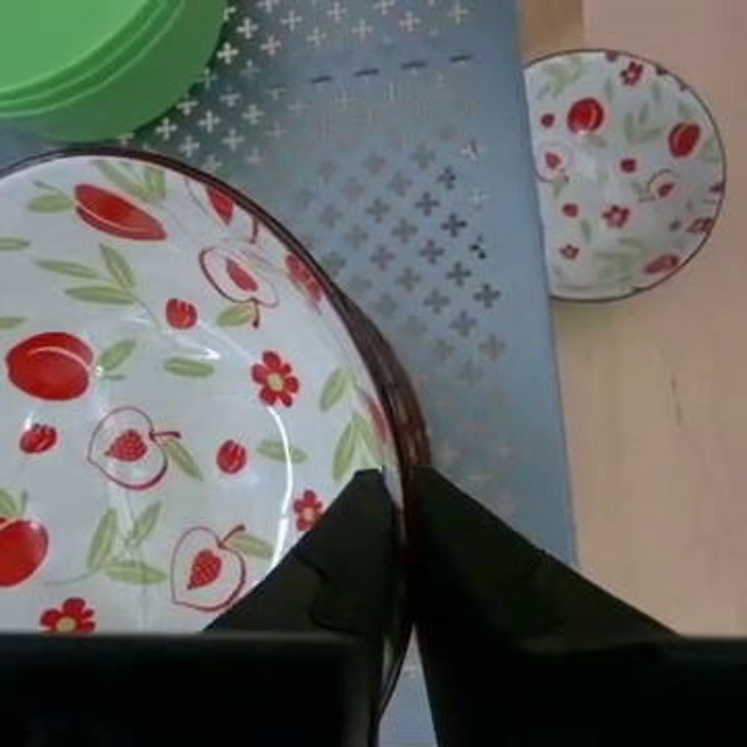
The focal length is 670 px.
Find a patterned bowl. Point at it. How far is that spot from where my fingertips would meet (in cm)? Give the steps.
Where the fingertips would meet: pixel (400, 499), depth ≈ 11.0 cm
Patterned bowl: pixel (629, 148), depth ≈ 34.2 cm
Forward = object depth − fingertip depth = 34.2 − 11.0 = 23.2 cm
Right of the fingertips ≈ 14.0 cm
Down from the fingertips ≈ -13.9 cm
Distance = √(forward² + right² + down²) = √(23.2² + 14.0² + (-13.9)²) = 30.5 cm
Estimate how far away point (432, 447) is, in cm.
21.1
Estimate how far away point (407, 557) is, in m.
0.095
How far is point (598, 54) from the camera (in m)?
0.315
